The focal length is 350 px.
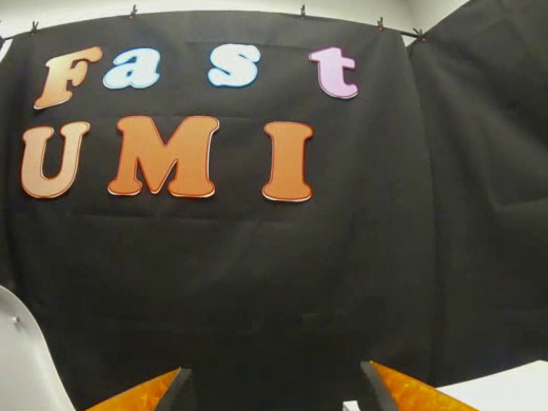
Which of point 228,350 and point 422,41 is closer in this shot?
point 228,350

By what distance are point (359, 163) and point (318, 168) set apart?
161 millimetres

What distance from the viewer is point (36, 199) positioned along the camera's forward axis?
3.688 feet

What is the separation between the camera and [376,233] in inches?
47.40

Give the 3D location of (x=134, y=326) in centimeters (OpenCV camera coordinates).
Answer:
(-48.6, 46.8, 105.3)

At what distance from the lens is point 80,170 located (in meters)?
1.152

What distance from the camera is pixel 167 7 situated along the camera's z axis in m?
1.412

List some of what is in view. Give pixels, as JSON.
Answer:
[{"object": "white cabinet", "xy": [544, 394]}]

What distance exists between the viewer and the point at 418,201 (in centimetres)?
124.4

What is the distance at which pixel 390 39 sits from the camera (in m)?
1.454

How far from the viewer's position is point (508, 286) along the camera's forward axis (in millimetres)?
926

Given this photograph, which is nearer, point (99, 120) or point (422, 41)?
point (99, 120)

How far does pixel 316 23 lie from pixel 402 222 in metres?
1.124

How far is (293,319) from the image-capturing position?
43.51 inches

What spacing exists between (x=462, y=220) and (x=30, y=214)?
5.436 feet

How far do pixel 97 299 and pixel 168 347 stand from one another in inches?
12.50

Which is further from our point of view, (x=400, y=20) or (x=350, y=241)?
(x=400, y=20)

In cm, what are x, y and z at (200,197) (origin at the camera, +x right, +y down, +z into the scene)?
(-25.1, -3.4, 116.8)
